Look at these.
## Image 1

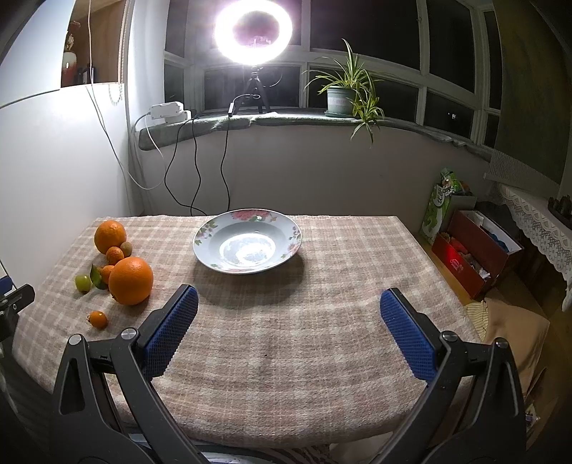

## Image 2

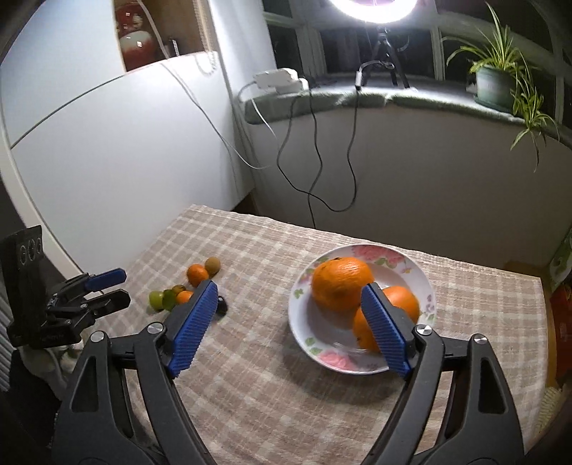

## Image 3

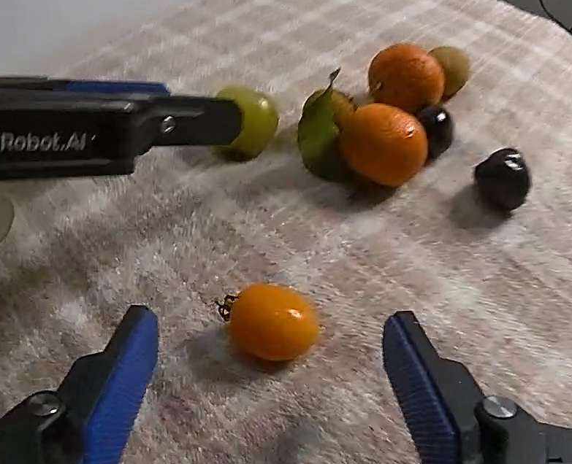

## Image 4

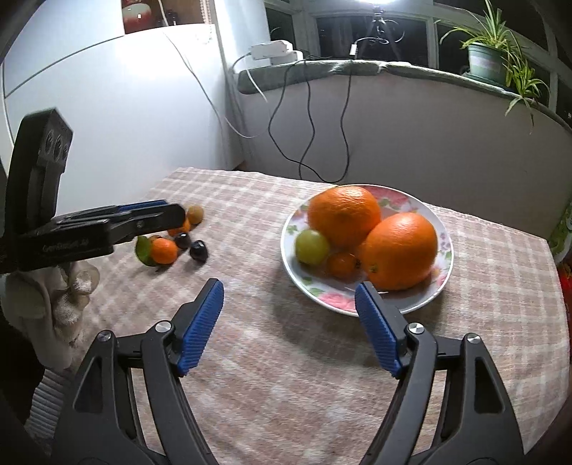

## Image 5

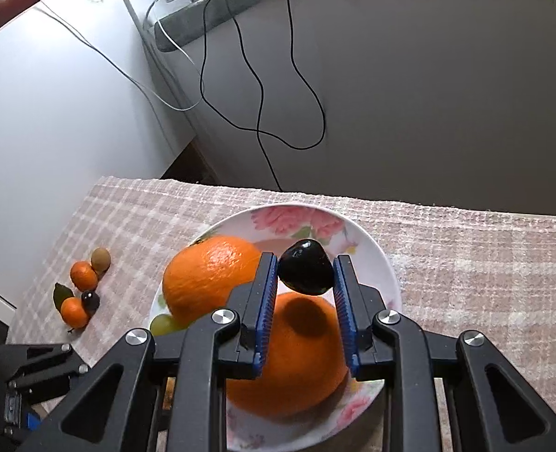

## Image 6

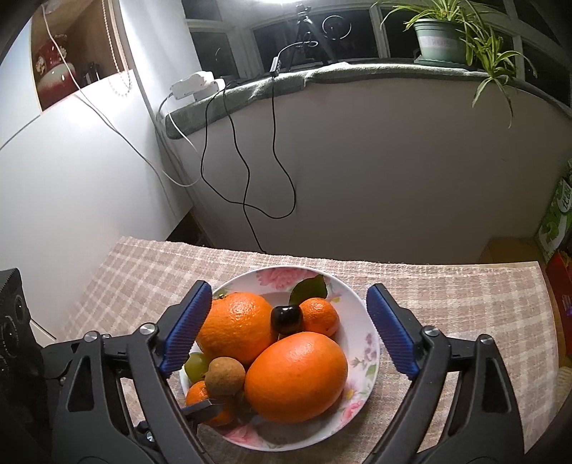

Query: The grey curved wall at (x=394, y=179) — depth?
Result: About 444 millimeters.
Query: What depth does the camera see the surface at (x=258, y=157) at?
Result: About 501 millimeters.
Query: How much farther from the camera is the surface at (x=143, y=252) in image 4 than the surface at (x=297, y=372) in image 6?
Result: 133 millimeters.
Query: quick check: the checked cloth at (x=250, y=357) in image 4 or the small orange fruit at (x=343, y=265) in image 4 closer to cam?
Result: The checked cloth.
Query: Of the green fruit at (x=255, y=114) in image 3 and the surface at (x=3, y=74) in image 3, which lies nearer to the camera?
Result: The green fruit at (x=255, y=114) in image 3.
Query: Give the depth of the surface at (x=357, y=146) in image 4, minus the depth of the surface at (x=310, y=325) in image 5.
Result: 424 millimeters.
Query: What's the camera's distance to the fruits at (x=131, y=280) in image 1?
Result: About 230 millimeters.
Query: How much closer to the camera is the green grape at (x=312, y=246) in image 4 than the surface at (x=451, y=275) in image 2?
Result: 67 millimeters.
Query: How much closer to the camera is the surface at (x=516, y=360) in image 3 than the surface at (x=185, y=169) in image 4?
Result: 337 millimeters.
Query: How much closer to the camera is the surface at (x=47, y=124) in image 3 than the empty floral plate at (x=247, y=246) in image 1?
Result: 273 millimeters.
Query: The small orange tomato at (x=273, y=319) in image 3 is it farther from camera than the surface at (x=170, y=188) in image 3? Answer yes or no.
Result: No.
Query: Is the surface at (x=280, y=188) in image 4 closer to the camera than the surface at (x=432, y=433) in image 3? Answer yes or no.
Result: No.
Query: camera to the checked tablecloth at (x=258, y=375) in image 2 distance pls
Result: About 215 millimeters.
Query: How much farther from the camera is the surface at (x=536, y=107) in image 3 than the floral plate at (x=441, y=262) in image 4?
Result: 49 millimeters.
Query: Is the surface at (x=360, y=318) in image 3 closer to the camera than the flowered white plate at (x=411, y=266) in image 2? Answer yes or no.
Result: Yes.
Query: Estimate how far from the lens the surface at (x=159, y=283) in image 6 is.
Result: About 291 millimeters.
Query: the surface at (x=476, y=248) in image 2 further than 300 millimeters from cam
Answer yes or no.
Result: Yes.
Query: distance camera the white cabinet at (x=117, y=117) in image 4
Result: About 330 millimeters.
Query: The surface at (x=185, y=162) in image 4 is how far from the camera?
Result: About 543 millimeters.
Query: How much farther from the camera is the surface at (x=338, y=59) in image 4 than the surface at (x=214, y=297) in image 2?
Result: 313 millimeters.
